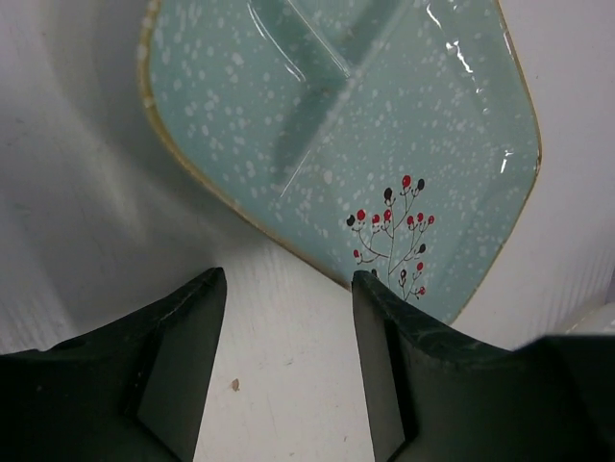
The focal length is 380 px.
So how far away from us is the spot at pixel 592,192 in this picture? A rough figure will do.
I'd say 36 cm.
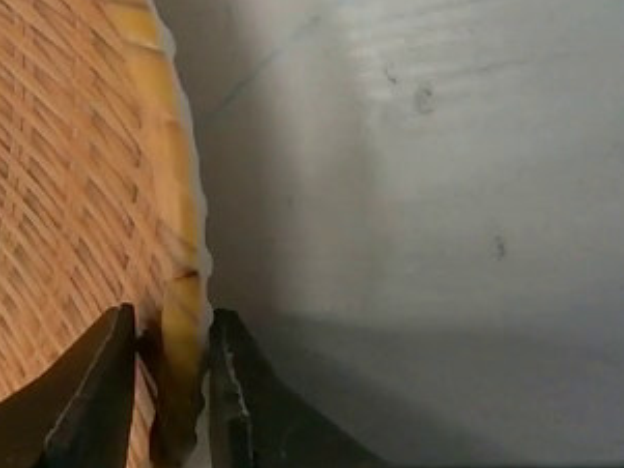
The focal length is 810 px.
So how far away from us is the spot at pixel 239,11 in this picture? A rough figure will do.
I'd say 14 cm.
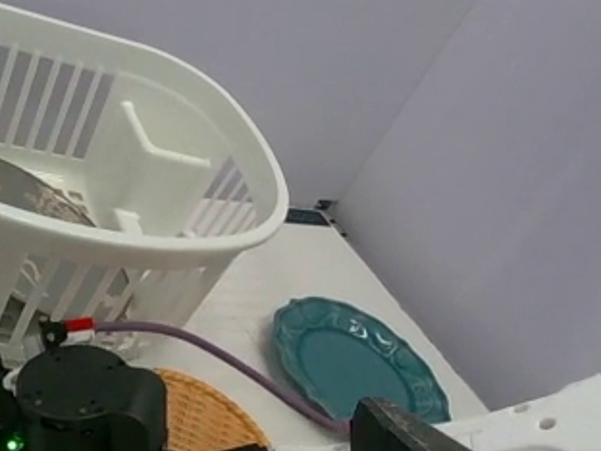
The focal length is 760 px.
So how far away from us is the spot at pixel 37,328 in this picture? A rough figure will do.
I'd say 54 cm.
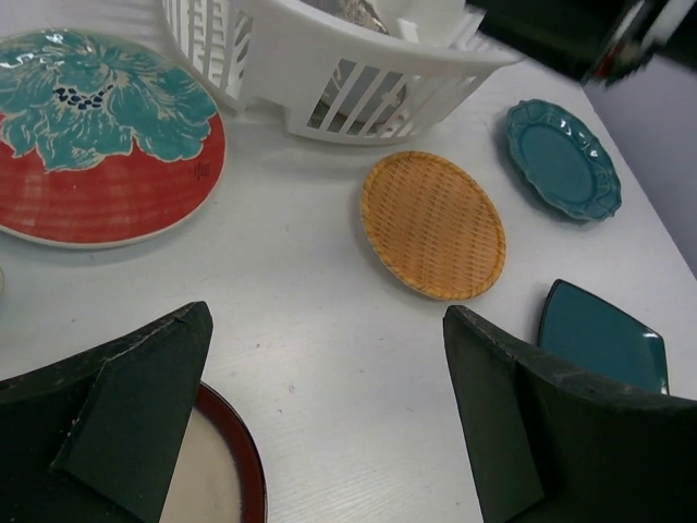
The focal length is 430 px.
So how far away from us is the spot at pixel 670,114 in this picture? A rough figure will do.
I'd say 68 cm.
